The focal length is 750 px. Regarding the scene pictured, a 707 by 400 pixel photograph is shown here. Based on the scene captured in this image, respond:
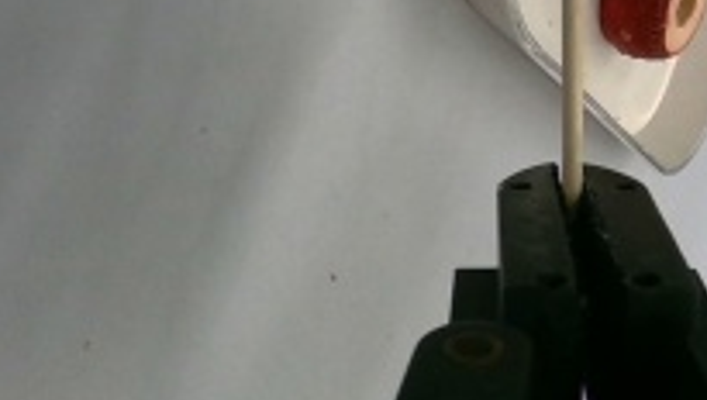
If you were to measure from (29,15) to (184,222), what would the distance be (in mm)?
37

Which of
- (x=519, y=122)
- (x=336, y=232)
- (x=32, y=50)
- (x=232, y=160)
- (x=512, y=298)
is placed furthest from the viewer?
(x=519, y=122)

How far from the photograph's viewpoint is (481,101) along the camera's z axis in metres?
0.167

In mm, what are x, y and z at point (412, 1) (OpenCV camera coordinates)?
(11, -38, 141)

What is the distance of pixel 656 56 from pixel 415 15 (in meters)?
0.079

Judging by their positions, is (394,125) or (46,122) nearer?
(46,122)

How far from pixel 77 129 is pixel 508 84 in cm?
10.1

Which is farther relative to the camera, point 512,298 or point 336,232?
point 336,232

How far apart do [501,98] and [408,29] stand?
3.9cm

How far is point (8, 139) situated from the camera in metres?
0.099

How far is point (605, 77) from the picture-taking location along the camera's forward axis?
203mm

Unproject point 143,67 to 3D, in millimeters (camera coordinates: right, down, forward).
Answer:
(-27, -18, 108)

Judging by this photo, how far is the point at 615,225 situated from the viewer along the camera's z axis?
0.080 meters

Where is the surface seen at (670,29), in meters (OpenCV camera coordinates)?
(0.081, -0.044, 0.180)

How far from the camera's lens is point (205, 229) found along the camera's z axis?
0.124 metres

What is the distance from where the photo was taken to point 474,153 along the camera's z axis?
0.172m

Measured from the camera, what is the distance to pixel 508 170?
18.6cm

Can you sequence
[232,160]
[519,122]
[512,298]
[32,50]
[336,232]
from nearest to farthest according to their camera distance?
[512,298] → [32,50] → [232,160] → [336,232] → [519,122]

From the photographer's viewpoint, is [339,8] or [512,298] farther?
[339,8]

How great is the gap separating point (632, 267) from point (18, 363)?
8.1 cm

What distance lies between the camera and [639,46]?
0.184 m

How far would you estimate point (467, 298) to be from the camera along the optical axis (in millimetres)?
84

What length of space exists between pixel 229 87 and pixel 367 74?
0.030m
